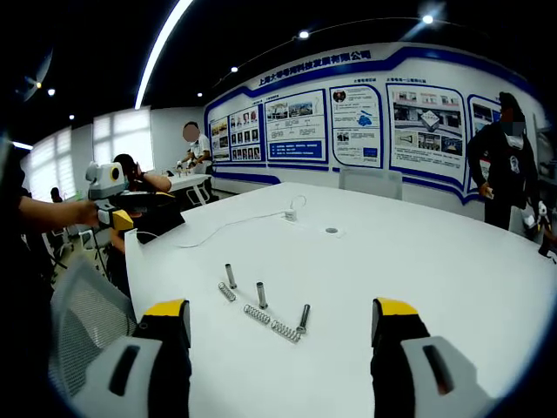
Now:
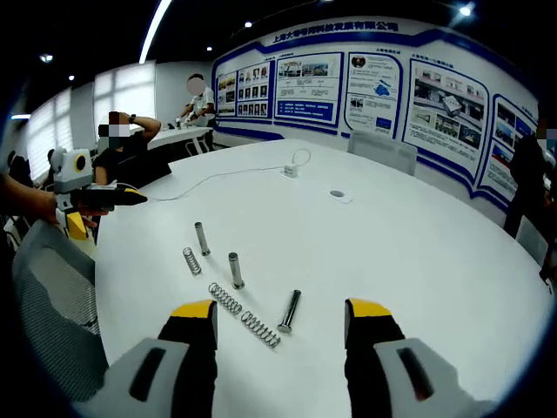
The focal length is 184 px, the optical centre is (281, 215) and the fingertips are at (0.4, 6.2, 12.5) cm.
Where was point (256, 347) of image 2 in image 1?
[283, 344]
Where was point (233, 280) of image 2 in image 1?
[260, 303]
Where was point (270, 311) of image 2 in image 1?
[288, 320]
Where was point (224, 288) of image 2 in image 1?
[255, 308]
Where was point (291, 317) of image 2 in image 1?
[306, 321]
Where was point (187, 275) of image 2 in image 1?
[223, 302]
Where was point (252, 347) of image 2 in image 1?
[281, 344]
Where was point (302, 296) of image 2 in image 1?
[311, 309]
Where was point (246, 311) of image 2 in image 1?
[273, 320]
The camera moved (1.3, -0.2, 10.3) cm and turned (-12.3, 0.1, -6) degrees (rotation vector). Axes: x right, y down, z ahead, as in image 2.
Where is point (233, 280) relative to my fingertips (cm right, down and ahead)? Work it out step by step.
In image 1: (260, 303)
Lens distortion: too large to triangulate
Depth ≈ 22.5 cm
Right of the camera ≈ -6.3 cm
Down from the camera ≈ 8.6 cm
Offset = (right, down, depth) − fingertips = (-6.3, 8.6, 22.5) − (0.4, 6.2, 12.5) = (-6.7, 2.4, 10.0) cm
Is that point where the fingertips would close? no
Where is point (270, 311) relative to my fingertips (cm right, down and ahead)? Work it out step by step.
In image 1: (288, 320)
Lens distortion: too large to triangulate
Depth ≈ 20.4 cm
Right of the camera ≈ -1.4 cm
Down from the camera ≈ 11.8 cm
Offset = (right, down, depth) − fingertips = (-1.4, 11.8, 20.4) − (0.4, 6.2, 12.5) = (-1.8, 5.6, 7.9) cm
Is that point where the fingertips would close? no
